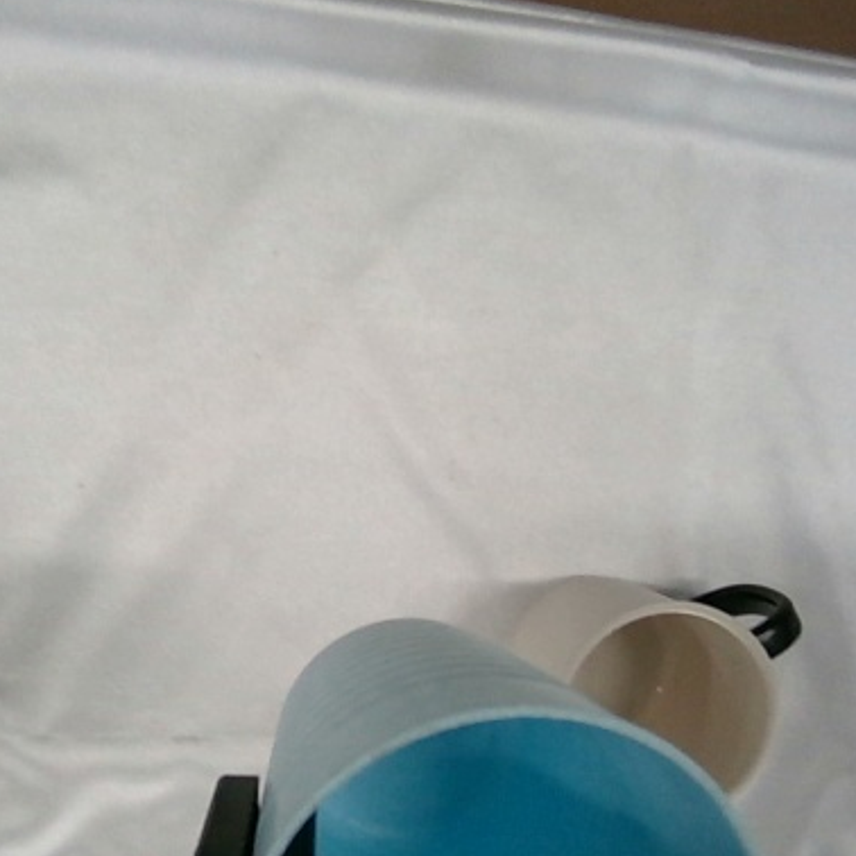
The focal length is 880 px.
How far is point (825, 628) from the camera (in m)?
0.441
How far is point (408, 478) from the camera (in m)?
0.420
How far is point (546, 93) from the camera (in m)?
0.404
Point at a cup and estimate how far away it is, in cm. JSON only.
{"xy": [678, 669], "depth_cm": 42.3}
